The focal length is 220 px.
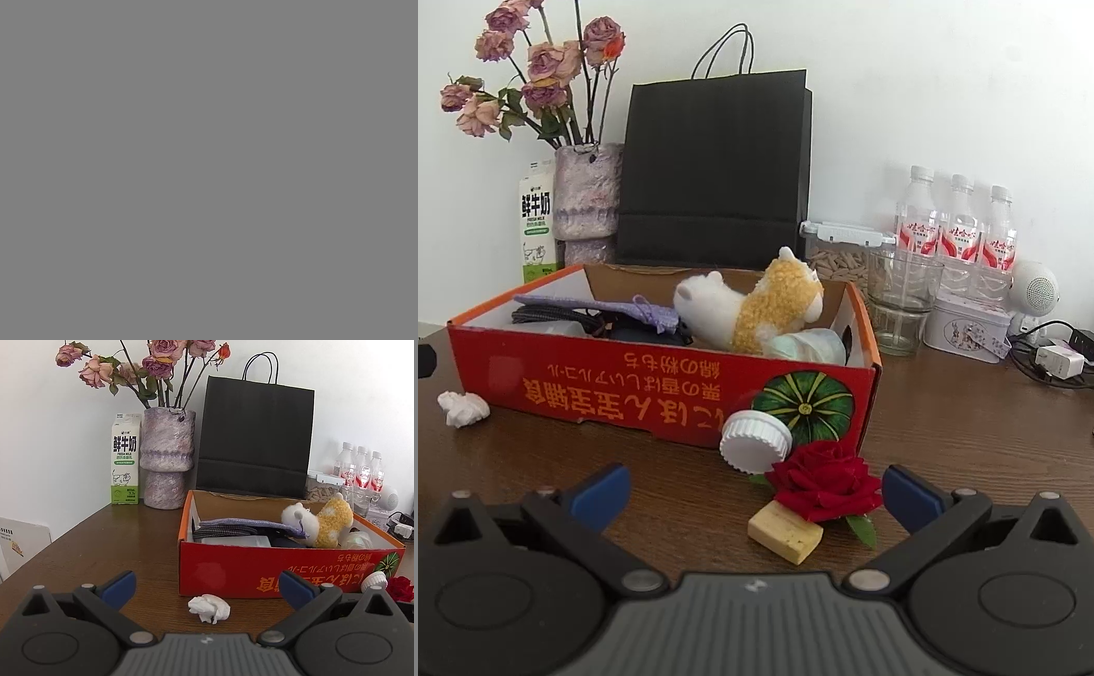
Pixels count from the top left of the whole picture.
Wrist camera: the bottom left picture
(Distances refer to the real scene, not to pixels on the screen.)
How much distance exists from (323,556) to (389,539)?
0.17m

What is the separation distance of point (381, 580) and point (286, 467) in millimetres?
330

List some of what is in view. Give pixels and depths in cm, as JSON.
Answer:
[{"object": "red box", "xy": [240, 571], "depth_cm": 22.5}, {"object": "brown table", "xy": [96, 544], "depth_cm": 33.6}, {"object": "crumpled tissue", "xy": [209, 607], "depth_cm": 19.5}]

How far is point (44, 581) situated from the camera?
0.22 metres

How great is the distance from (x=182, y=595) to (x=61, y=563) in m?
0.19

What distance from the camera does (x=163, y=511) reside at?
1.726 feet

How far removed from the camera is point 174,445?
0.48m

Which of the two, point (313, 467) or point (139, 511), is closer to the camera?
point (139, 511)

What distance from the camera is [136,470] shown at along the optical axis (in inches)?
21.13

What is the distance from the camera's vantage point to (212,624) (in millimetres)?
201

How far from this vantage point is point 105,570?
0.27 m

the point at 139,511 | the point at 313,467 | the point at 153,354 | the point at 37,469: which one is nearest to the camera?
the point at 153,354

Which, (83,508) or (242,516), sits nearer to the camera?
(242,516)

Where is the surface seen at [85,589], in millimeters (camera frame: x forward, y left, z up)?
(84, 54, -36)

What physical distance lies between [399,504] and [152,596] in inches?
33.25

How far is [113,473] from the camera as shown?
20.72 inches

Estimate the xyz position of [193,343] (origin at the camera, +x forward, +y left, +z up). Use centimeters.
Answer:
(36.7, 2.8, 33.6)

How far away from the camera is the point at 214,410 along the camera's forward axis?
469mm
